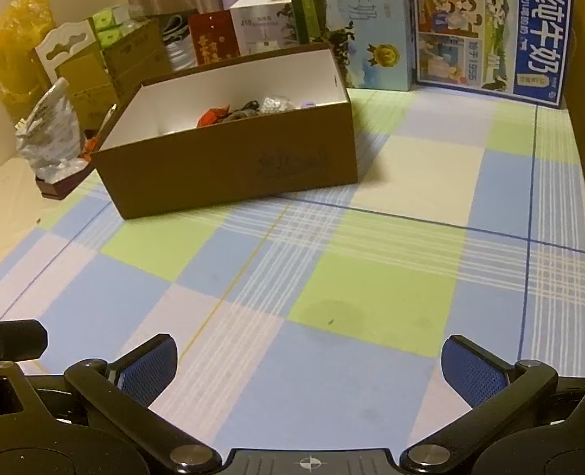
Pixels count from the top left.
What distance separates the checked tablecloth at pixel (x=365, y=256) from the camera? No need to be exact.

I'd say 43 cm.

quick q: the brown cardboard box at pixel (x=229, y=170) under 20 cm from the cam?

no

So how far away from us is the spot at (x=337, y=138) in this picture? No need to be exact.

The camera is 47 cm from the spot at (x=337, y=138).

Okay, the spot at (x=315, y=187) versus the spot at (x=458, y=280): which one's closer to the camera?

The spot at (x=458, y=280), by the look of it.

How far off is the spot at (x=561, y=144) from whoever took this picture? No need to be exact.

Around 51 cm.

